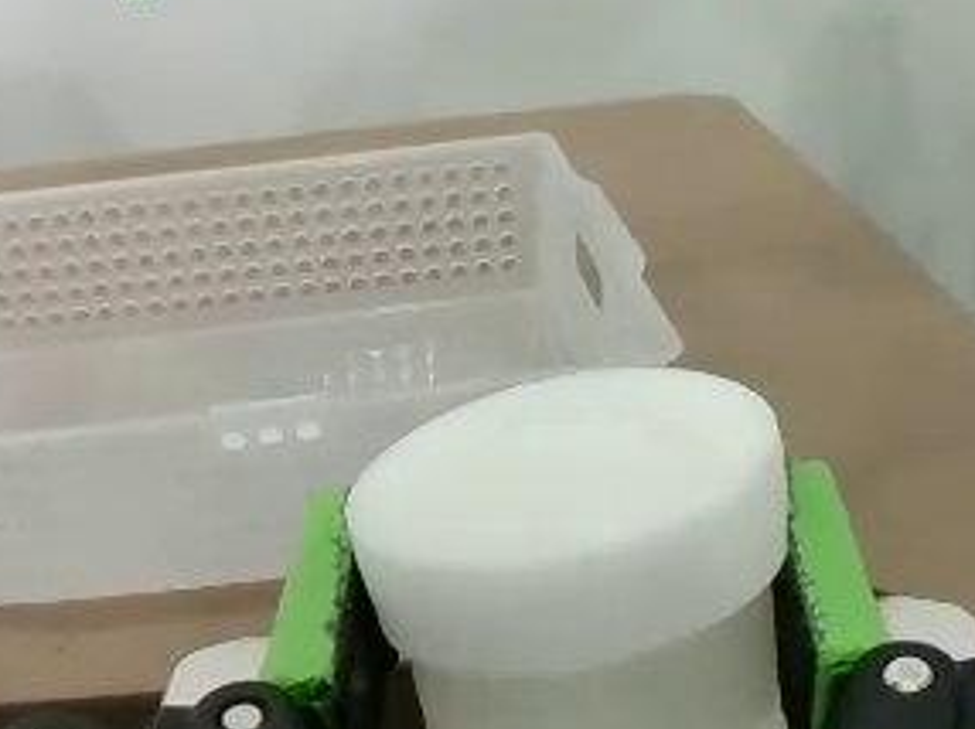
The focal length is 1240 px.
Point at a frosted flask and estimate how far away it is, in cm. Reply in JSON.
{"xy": [571, 543], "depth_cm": 12.2}
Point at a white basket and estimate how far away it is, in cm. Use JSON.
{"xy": [100, 386], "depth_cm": 50.5}
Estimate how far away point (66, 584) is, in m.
0.372
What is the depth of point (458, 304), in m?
0.563
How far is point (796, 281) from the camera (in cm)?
58.1
